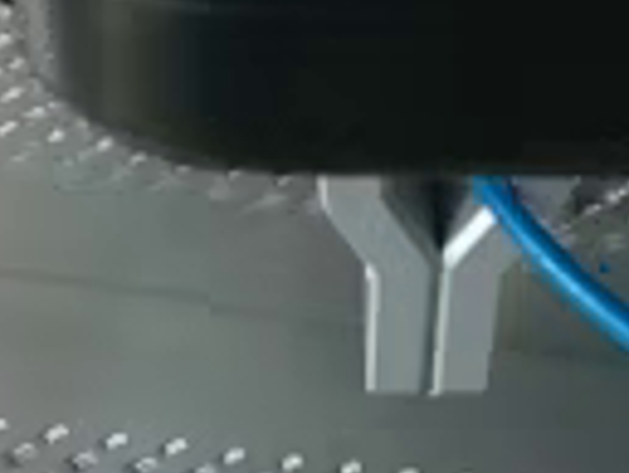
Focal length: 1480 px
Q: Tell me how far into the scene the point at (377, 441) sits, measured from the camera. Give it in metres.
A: 0.511 m
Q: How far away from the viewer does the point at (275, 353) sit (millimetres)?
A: 531 mm
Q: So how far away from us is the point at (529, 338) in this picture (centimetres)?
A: 55.3 cm
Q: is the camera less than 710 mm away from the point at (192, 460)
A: Yes
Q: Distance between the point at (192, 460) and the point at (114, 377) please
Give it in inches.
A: 1.7 in
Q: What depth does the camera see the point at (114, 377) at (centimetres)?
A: 51.2 cm
